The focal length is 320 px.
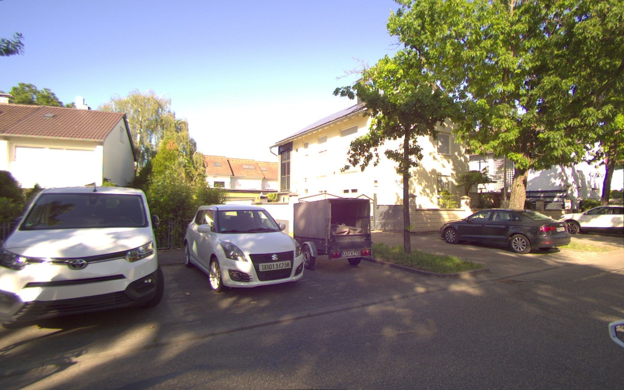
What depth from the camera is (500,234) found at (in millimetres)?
11178

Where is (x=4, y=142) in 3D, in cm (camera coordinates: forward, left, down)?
(1931, 1872, -319)

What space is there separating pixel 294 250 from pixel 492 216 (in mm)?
8833

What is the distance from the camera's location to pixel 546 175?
29198 millimetres

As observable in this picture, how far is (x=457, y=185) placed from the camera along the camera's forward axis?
70.7ft

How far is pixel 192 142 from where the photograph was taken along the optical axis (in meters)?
32.5

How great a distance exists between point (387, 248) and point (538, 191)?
23.0 m

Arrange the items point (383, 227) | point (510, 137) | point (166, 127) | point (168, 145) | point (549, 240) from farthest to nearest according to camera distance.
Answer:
point (166, 127)
point (168, 145)
point (383, 227)
point (510, 137)
point (549, 240)

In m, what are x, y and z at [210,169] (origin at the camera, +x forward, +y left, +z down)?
(50.70, 16.46, -4.19)

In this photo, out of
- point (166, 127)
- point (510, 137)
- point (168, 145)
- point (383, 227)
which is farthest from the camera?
point (166, 127)

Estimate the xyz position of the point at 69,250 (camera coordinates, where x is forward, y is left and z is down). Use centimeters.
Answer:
(381, 291, 60)

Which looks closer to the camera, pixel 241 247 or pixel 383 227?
pixel 241 247

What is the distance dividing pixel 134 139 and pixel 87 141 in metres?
10.6

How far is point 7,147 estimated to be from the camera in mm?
19537

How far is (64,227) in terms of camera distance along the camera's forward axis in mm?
4351

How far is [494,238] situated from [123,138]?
27.6 m

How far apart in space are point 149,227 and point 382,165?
1480 cm

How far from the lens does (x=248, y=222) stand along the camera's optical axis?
7761mm

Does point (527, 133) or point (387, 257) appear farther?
point (527, 133)

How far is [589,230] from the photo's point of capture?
57.3 feet

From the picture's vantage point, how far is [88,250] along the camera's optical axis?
3.87 m

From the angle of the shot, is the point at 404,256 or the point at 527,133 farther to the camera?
the point at 527,133

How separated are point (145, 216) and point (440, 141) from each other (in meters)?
19.6
